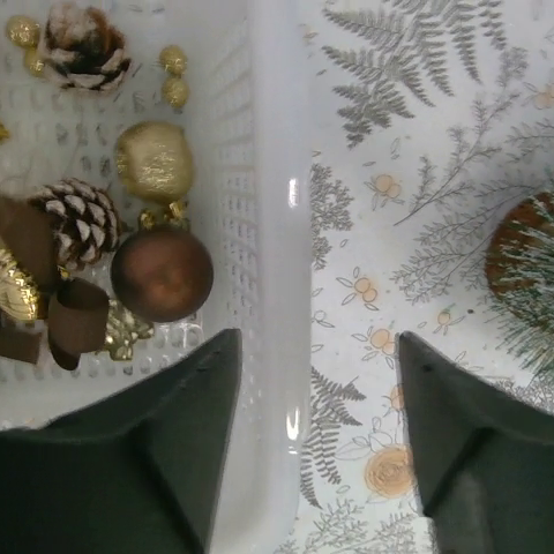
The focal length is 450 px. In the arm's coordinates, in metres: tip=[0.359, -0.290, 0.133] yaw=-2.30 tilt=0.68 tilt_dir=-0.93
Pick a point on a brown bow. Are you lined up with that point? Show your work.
Brown bow: pixel (43, 287)
Where the gripper would land if lowered vertically: (286, 273)
Error right in the image ≈ -0.111 m
Error up in the image ≈ 0.004 m
Image right, in the arm's axes = (cos(yaw), sin(yaw)) = (cos(-2.30), sin(-2.30)) = (-0.666, -0.746)
Image up, in the arm's axes = (-sin(yaw), cos(yaw)) = (0.746, -0.666)
Move = error right × image right + error up × image up = -0.111 × (-0.666, -0.746) + 0.004 × (0.746, -0.666) = (0.077, 0.080) m
New position = tip + move = (0.359, -0.290) + (0.077, 0.080) = (0.436, -0.210) m
Length of the move = √(0.077² + 0.080²) = 0.111 m
Lined up (within 0.02 m)? 0.111 ≥ 0.02, so no
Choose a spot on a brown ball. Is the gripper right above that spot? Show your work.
Brown ball: pixel (162, 272)
Where the gripper would land if lowered vertically: (286, 273)
Error right in the image ≈ -0.061 m
Error up in the image ≈ 0.010 m
Image right, in the arm's axes = (cos(yaw), sin(yaw)) = (cos(-2.30), sin(-2.30)) = (-0.666, -0.746)
Image up, in the arm's axes = (-sin(yaw), cos(yaw)) = (0.746, -0.666)
Move = error right × image right + error up × image up = -0.061 × (-0.666, -0.746) + 0.010 × (0.746, -0.666) = (0.048, 0.039) m
New position = tip + move = (0.359, -0.290) + (0.048, 0.039) = (0.407, -0.251) m
Length of the move = √(0.048² + 0.039²) = 0.062 m
Lined up (within 0.02 m)? 0.062 ≥ 0.02, so no
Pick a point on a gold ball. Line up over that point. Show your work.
Gold ball: pixel (154, 162)
Where the gripper would land if lowered vertically: (286, 273)
Error right in the image ≈ -0.062 m
Error up in the image ≈ 0.060 m
Image right, in the arm's axes = (cos(yaw), sin(yaw)) = (cos(-2.30), sin(-2.30)) = (-0.666, -0.746)
Image up, in the arm's axes = (-sin(yaw), cos(yaw)) = (0.746, -0.666)
Move = error right × image right + error up × image up = -0.062 × (-0.666, -0.746) + 0.060 × (0.746, -0.666) = (0.086, 0.006) m
New position = tip + move = (0.359, -0.290) + (0.086, 0.006) = (0.445, -0.284) m
Length of the move = √(0.086² + 0.006²) = 0.086 m
Lined up before the move (within 0.02 m)? 0.086 ≥ 0.02, so no
